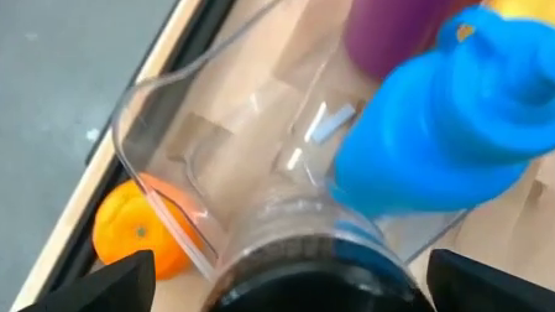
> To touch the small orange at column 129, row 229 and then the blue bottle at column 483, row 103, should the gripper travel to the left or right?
Right.
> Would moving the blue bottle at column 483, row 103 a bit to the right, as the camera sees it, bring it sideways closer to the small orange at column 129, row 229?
No.
